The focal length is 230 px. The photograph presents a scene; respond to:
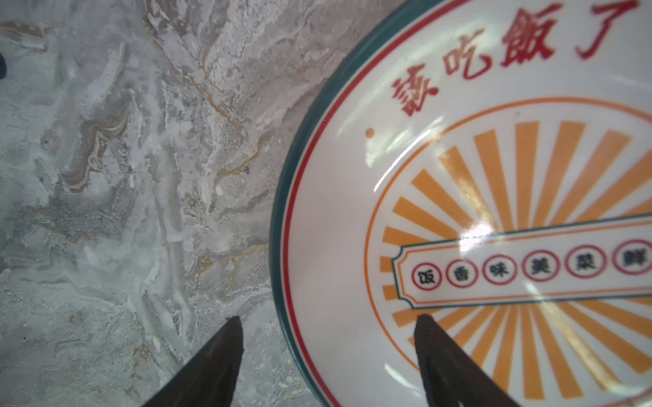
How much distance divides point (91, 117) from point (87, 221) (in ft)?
0.22

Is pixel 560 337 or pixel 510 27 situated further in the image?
pixel 560 337

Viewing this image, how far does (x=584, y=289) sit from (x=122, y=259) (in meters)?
0.25

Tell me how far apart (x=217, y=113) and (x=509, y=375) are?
17.7 cm

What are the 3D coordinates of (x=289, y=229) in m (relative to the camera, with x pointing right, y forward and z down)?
(-0.015, 0.095, 0.012)

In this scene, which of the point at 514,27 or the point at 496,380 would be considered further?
the point at 496,380

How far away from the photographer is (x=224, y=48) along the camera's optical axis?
0.370 ft

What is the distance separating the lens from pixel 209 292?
0.14 metres

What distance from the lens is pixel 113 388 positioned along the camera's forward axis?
189 millimetres

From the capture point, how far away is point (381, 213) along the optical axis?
0.10 metres

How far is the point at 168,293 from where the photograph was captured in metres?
0.15

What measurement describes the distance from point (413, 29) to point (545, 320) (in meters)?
0.12

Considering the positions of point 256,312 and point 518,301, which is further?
point 256,312

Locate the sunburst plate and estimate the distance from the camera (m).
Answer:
[494, 197], 0.088 m

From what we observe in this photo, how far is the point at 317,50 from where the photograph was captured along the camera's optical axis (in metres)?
0.10

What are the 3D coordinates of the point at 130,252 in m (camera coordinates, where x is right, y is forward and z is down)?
(-0.132, 0.155, 0.033)

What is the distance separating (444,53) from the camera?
0.07 meters

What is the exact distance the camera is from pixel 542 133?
77 mm
